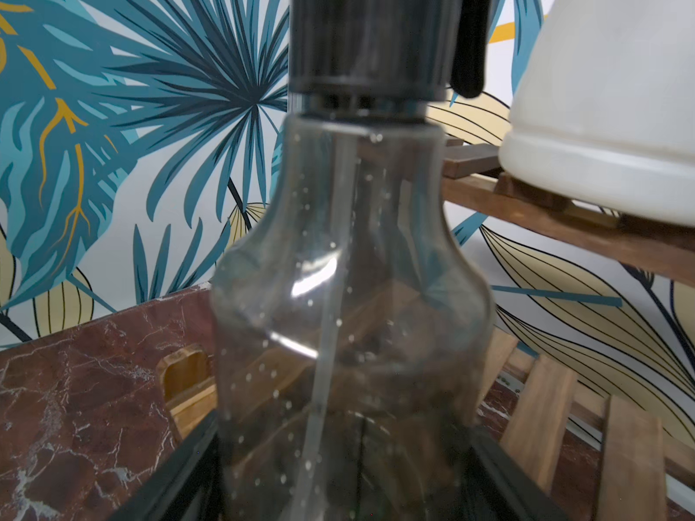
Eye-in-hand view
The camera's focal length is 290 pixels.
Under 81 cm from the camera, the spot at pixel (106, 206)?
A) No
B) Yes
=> B) Yes
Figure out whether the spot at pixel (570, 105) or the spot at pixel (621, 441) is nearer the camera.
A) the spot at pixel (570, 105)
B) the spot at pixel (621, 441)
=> A) the spot at pixel (570, 105)
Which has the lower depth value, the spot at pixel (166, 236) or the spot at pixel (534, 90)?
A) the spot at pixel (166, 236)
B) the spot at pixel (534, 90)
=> B) the spot at pixel (534, 90)
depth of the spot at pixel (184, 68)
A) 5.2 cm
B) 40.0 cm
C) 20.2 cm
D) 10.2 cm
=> B) 40.0 cm
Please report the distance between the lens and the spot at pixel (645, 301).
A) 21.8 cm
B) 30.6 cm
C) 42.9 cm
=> B) 30.6 cm
